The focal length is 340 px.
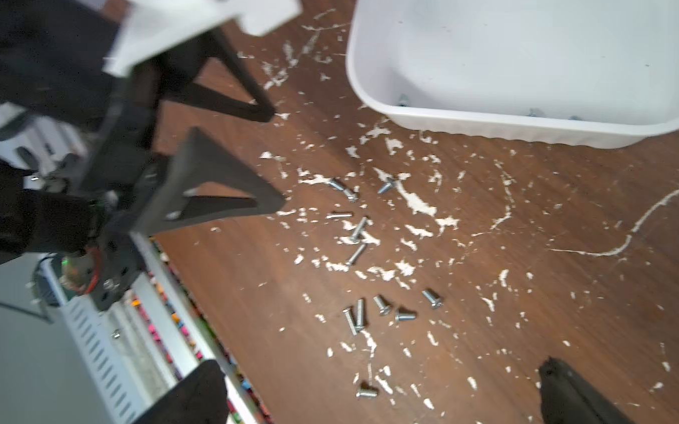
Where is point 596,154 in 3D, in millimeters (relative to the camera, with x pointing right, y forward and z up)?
(198, 236, 41)

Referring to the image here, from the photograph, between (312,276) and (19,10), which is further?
(312,276)

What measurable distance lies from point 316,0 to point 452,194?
0.818ft

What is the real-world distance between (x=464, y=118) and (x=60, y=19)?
220 mm

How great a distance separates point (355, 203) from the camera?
31.1 centimetres

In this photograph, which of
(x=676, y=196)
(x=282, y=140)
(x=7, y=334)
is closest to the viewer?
(x=676, y=196)

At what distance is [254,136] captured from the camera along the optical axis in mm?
367

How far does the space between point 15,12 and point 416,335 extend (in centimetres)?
29.0

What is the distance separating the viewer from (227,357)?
34.8cm

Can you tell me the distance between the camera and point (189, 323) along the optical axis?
1.193ft

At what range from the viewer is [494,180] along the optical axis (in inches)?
10.37

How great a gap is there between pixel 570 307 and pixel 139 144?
0.289m

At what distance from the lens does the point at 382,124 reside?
0.310 meters

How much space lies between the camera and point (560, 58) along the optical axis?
252 mm

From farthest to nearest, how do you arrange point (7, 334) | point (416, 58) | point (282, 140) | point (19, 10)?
1. point (7, 334)
2. point (282, 140)
3. point (416, 58)
4. point (19, 10)

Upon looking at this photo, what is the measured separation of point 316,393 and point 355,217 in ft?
0.477

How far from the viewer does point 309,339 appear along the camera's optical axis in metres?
0.312

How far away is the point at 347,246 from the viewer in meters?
0.309

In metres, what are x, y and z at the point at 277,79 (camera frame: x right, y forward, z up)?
(-0.065, 0.364, 0.134)

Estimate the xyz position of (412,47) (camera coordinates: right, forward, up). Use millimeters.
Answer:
(70, 305, 146)

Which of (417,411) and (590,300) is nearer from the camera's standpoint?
(590,300)

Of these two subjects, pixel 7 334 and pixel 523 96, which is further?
pixel 7 334

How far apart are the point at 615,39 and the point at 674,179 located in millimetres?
111
